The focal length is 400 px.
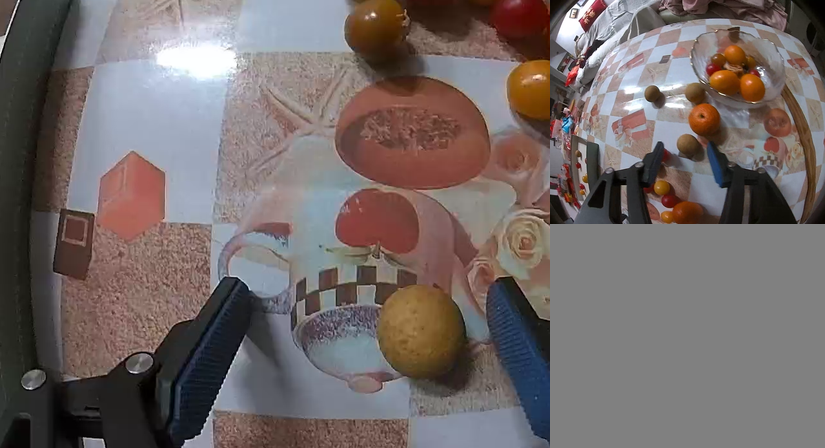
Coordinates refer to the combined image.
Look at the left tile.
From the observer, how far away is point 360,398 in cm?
11.9

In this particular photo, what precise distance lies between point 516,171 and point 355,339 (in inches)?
3.12

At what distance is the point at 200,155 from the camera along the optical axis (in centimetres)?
13.9

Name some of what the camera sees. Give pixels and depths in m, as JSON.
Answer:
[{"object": "tan longan", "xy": [420, 332], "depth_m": 0.098}]

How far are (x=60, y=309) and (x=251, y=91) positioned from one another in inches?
4.50

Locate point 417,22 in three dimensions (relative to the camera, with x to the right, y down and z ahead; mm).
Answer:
(52, -77, 130)

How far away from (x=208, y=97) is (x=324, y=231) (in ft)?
0.214

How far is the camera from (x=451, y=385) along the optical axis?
114mm

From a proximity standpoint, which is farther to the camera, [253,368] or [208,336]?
[253,368]

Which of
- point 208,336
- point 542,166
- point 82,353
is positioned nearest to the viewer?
point 208,336

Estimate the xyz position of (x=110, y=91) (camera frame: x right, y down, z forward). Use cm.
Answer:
(-7.2, -5.2, 15.1)

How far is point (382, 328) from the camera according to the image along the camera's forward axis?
10.7 centimetres

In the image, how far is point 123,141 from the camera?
0.480 feet

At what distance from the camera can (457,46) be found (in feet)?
0.415

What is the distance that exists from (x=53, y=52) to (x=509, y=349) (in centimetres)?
21.7

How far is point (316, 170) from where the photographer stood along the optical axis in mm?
130

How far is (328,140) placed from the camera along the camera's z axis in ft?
0.430

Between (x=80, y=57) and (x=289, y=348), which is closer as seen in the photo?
(x=289, y=348)
